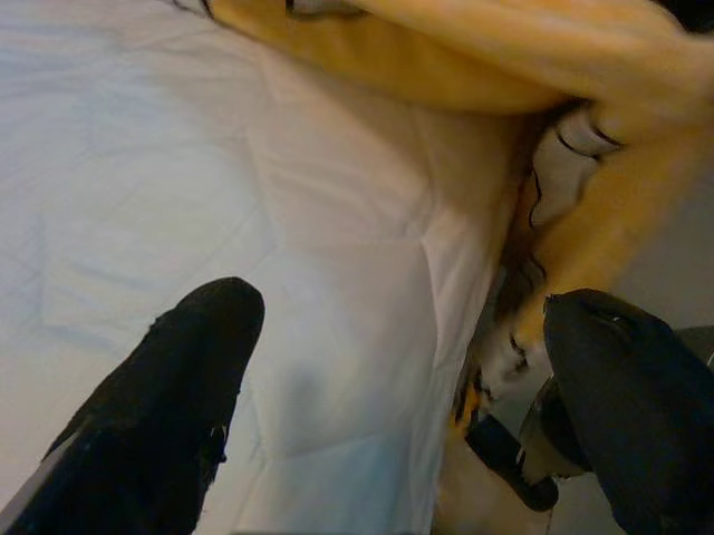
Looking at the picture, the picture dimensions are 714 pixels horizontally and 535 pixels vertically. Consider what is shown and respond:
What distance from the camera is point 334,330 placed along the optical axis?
242 millimetres

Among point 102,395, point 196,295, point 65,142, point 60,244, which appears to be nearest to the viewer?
point 102,395

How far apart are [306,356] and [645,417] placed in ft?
0.589

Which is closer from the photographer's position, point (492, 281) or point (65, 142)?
point (65, 142)

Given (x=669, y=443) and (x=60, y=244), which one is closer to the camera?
(x=669, y=443)

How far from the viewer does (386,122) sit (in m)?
0.310

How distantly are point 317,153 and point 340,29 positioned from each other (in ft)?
0.273

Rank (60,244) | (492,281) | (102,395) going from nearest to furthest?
(102,395)
(60,244)
(492,281)

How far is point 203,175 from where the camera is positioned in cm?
27.6

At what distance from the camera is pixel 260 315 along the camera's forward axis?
106mm

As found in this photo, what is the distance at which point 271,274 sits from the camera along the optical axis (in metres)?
0.248

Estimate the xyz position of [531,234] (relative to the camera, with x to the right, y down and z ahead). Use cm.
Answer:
(12.7, -2.4, 33.7)

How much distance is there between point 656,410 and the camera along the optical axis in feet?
0.223

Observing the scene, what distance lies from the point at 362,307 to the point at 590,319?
172 mm

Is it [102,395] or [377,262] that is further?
[377,262]

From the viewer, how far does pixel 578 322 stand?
0.090m

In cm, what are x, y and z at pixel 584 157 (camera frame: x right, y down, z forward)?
(12.2, -5.9, 24.9)

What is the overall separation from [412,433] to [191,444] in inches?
8.32

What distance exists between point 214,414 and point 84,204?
0.780 ft

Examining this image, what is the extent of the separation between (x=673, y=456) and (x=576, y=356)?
0.088ft

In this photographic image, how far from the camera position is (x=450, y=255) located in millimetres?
299

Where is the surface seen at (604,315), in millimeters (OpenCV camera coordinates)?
(46, 9, 85)

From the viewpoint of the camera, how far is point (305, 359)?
0.232 meters
